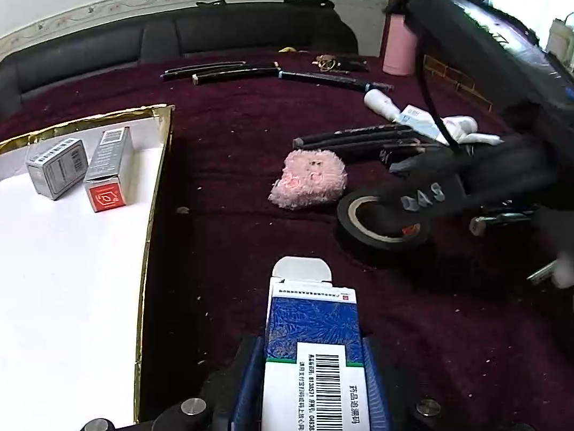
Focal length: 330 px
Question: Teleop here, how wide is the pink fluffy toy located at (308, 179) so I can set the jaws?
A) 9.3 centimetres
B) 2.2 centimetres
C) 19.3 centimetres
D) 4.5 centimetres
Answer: D

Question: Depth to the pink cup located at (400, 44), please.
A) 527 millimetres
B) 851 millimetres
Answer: A

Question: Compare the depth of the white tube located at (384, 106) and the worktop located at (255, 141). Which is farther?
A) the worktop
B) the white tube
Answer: B

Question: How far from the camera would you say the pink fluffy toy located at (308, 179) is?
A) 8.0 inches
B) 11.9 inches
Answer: A

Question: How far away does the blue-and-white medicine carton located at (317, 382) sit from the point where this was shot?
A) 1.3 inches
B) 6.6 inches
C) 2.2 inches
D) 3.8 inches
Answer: D

